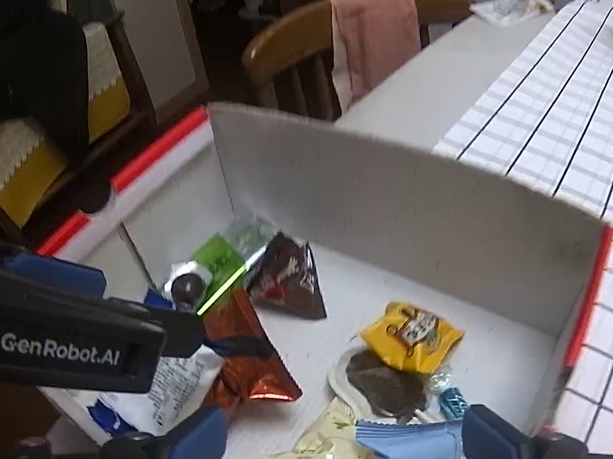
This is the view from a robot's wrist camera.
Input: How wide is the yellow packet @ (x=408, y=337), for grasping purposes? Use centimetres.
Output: 4.3 cm
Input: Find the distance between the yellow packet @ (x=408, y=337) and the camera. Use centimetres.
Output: 27.6 cm
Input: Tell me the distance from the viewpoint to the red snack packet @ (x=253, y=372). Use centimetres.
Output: 26.2 cm
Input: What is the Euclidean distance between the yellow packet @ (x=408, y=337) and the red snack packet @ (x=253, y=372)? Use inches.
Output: 3.5 in
